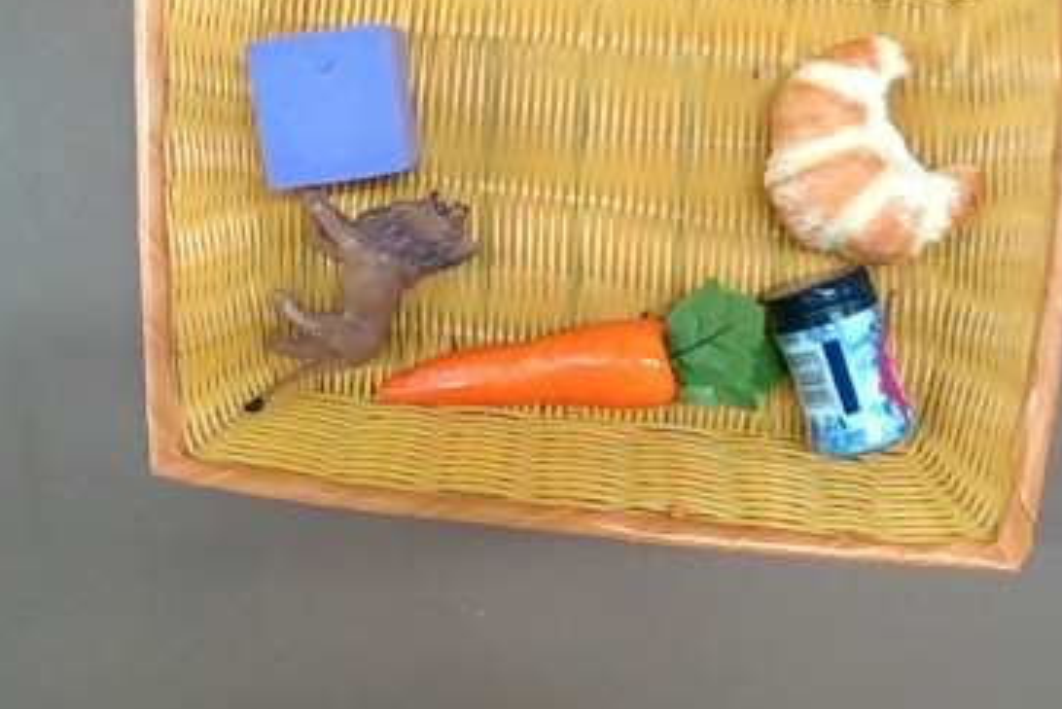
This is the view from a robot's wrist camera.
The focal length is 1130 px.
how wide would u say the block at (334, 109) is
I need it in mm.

65 mm

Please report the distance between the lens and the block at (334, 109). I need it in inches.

18.6 in

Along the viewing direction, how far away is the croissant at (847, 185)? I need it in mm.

480 mm

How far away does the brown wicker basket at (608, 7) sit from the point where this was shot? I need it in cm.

51.7 cm

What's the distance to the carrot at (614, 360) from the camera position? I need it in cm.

50.9 cm

